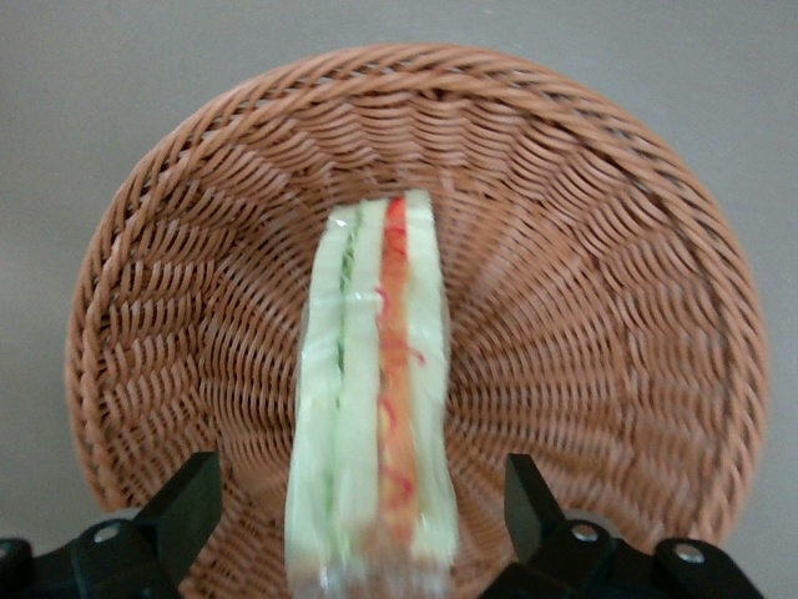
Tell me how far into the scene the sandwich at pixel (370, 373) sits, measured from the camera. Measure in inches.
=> Somewhere near 6.1 inches.
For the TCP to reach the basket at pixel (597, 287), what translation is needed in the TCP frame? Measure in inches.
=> The basket at pixel (597, 287) is 4.1 inches to the right, 2.0 inches up and 2.8 inches forward.
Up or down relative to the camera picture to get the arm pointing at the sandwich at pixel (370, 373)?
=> It has to go up to point at the sandwich at pixel (370, 373).
